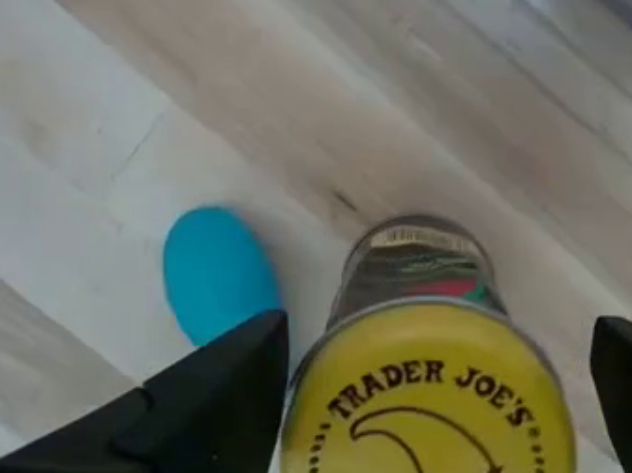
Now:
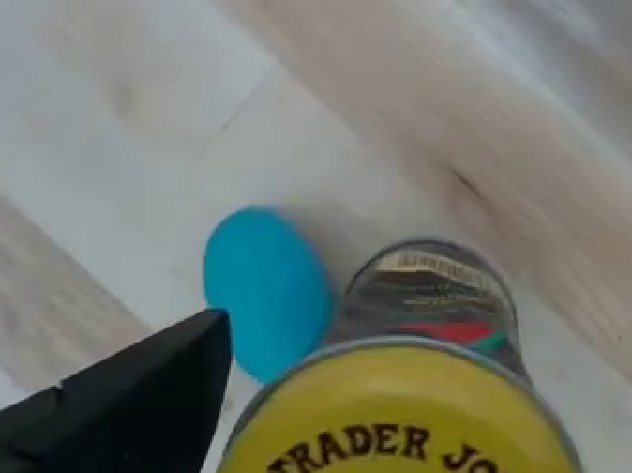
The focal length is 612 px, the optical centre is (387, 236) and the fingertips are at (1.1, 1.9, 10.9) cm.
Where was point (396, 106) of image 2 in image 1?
[282, 137]
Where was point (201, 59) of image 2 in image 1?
[103, 98]
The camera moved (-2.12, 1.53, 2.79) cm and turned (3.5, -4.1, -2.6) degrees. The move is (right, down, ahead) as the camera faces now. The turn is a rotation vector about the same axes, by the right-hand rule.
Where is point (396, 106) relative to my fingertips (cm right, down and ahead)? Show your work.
In image 1: (282, 137)
Lens distortion: small
Corrected for the turn = (282, 137) rotated by (-3.5, 4.1, 2.6) degrees = (331, 172)
Disparity in y = 172 − 106 = 66 px
Pixels from centre = 172 − 236 = -64 px
Depth = (focal length × move down − pixels from centre × move ahead) ÷ disparity = (612 × 1.53 − (-64) × 2.79) ÷ 66 = (936.36 − (-178.56)) ÷ 66 = 1114.92 ÷ 66 = 16.9 cm
Right of the camera = (x − centre x) × depth ÷ focal length = (396 − 387) × 16.9 ÷ 612 = 0.2 cm
Down from the camera = (y − centre y) × depth ÷ focal length = (106 − 236) × 16.9 ÷ 612 = -3.6 cm
Offset = (right, down, depth) − fingertips = (0.2, -3.6, 16.9) − (1.1, 1.9, 10.9) = (-0.9, -5.5, 6.0) cm
Between the fingers? no
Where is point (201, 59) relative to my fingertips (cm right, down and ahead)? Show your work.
In image 1: (103, 98)
Lens distortion: small
Corrected for the turn = (103, 98) rotated by (-3.5, 4.1, 2.6) degrees = (163, 129)
Disparity in y = 129 − 59 = 70 px
Pixels from centre = 129 − 236 = -107 px
Depth = (focal length × move down − pixels from centre × move ahead) ÷ disparity = (612 × 1.53 − (-107) × 2.79) ÷ 70 = (936.36 − (-298.53)) ÷ 70 = 1234.89 ÷ 70 = 17.6 cm
Right of the camera = (x − centre x) × depth ÷ focal length = (201 − 387) × 17.6 ÷ 612 = -5.3 cm
Down from the camera = (y − centre y) × depth ÷ focal length = (59 − 236) × 17.6 ÷ 612 = -5.1 cm
Offset = (right, down, depth) − fingertips = (-5.3, -5.1, 17.6) − (1.1, 1.9, 10.9) = (-6.4, -7.0, 6.7) cm
Between the fingers? no
